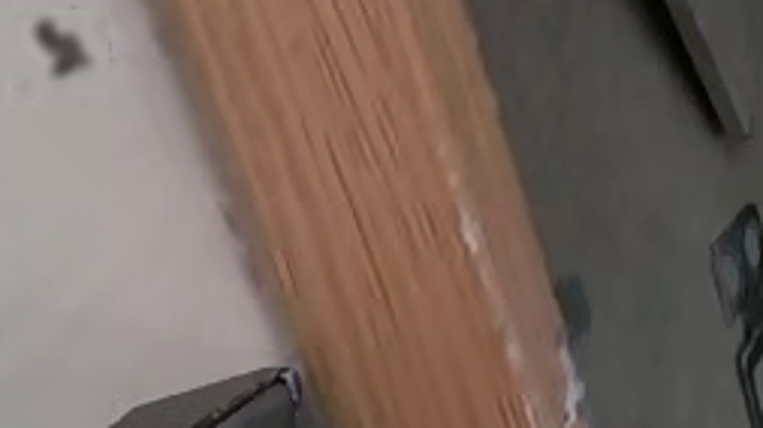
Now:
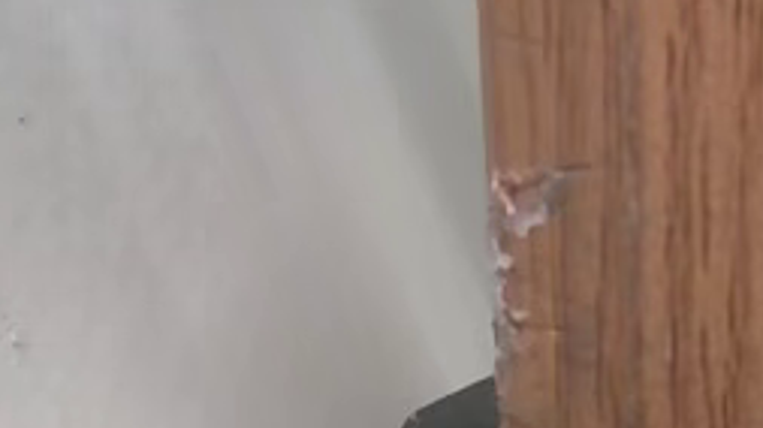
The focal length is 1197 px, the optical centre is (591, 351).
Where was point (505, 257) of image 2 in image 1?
moved
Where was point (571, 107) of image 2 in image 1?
moved
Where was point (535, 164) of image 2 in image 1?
moved
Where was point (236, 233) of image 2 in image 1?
out of view
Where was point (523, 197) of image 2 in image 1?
moved
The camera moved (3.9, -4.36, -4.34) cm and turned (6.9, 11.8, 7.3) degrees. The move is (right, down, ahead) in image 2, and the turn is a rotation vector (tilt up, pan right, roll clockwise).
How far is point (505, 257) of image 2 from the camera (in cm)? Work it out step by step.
Same point in image 1: it moved, so can't triangulate
Depth ≈ 6.2 cm
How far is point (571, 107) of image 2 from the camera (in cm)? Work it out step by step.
Same point in image 1: it moved, so can't triangulate
Depth ≈ 5.8 cm
